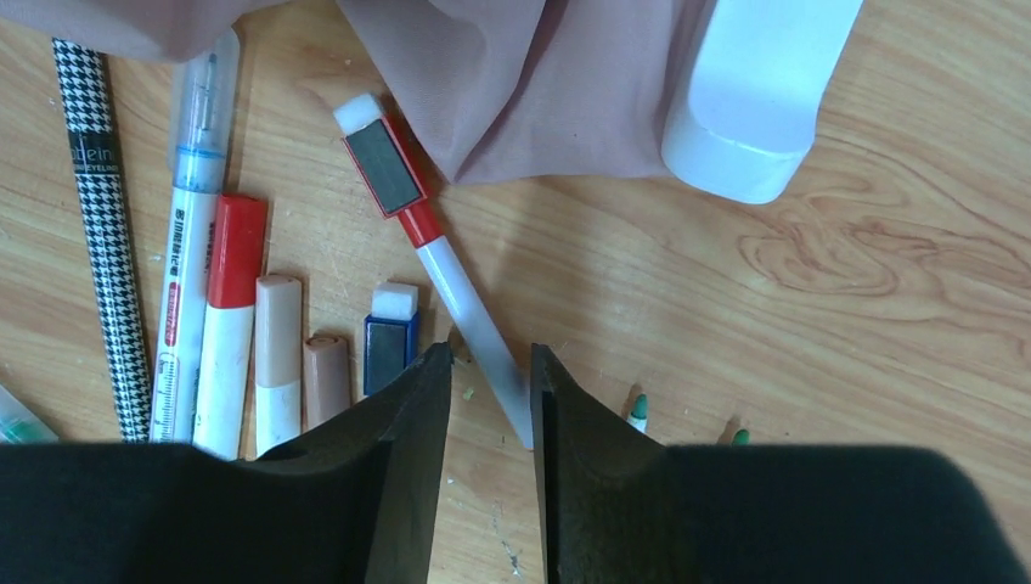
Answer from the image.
> Determine the length of the red cap at (x=237, y=246). Report lengths in millimeters.
31mm.
